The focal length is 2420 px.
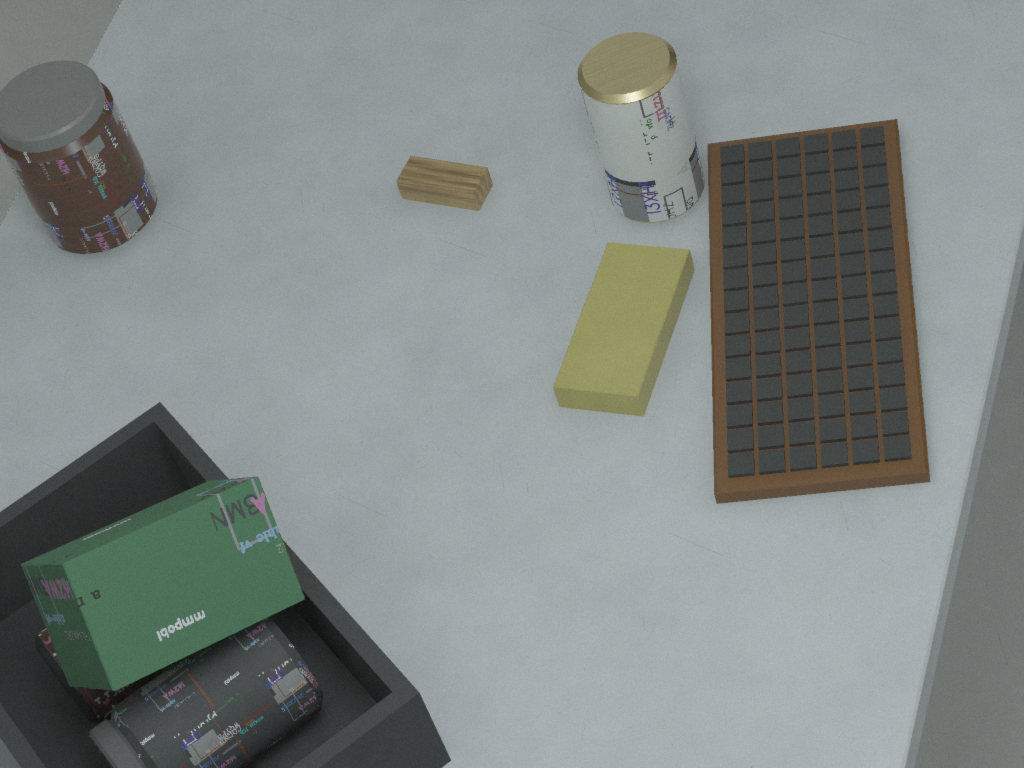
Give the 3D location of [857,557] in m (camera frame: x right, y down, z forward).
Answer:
(0.205, 0.103, 1.437)

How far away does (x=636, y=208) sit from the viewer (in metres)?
1.633

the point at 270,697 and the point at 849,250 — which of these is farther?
the point at 849,250

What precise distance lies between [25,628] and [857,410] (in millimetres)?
543

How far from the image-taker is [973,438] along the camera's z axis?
1.473 metres

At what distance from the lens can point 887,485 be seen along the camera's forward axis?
1461mm

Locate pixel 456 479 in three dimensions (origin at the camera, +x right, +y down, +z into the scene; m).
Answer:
(-0.035, 0.061, 1.542)

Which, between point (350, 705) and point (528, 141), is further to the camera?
point (528, 141)

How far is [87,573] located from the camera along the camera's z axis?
1334 millimetres

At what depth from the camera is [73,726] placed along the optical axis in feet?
4.863

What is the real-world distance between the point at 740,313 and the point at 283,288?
333mm

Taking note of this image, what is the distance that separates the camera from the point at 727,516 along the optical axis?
147.7cm

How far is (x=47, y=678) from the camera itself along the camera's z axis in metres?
1.510

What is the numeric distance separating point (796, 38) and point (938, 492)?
0.420 meters

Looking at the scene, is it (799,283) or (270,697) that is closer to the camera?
(270,697)

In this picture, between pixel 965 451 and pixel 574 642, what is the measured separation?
0.265 metres

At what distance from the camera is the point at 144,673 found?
1346mm
